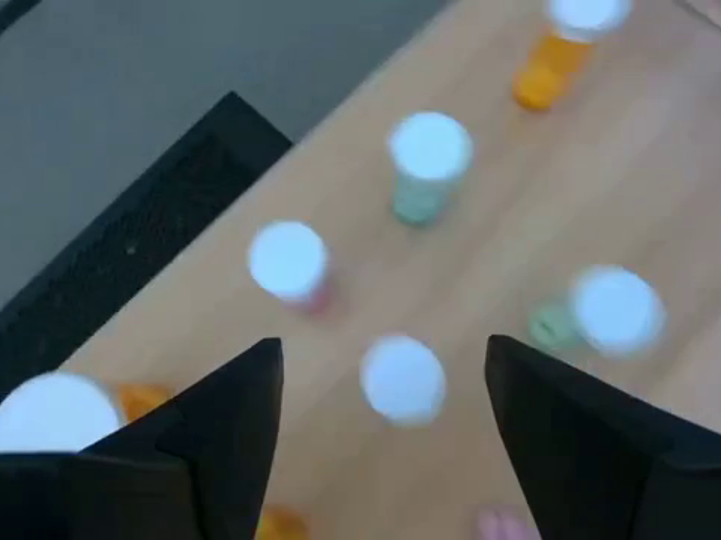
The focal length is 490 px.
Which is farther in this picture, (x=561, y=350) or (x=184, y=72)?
(x=184, y=72)

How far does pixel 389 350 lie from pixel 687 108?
0.201 meters

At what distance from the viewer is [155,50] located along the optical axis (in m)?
1.341

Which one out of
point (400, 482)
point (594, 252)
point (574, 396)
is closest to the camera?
point (574, 396)

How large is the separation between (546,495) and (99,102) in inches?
60.11

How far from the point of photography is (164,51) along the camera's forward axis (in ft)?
4.390

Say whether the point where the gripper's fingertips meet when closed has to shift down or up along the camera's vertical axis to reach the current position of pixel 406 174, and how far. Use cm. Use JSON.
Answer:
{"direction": "up", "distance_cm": 5.4}

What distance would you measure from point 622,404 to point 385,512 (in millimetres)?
156

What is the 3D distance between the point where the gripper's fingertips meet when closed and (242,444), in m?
0.042

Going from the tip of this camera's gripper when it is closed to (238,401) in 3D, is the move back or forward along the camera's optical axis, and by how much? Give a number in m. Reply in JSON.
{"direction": "back", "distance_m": 0.036}

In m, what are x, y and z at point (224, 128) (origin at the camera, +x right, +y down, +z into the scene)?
(-0.195, -0.203, 0.690)

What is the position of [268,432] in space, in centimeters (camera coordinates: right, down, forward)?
(-1.7, 3.0, 9.0)

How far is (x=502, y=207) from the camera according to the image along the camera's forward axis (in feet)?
0.760

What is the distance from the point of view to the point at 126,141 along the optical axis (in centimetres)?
128.0

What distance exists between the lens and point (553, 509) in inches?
3.16

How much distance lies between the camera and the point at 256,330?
22.0 cm

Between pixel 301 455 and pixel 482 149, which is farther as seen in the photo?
pixel 482 149

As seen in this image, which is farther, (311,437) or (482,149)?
(482,149)

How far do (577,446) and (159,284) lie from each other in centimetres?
19.8

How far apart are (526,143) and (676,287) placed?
0.308 feet

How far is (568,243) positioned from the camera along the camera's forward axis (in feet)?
0.746

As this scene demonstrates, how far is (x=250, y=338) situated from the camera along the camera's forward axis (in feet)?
0.718

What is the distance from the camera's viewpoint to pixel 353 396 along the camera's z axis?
0.213m

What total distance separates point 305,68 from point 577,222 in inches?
47.77

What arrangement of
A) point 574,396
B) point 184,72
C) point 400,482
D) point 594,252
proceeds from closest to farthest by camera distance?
1. point 574,396
2. point 400,482
3. point 594,252
4. point 184,72

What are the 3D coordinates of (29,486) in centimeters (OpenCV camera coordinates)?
(-2.5, 1.6, 3.5)

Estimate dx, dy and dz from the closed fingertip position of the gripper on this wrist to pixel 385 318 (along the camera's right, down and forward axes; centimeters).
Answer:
(0.6, 0.2, 11.1)
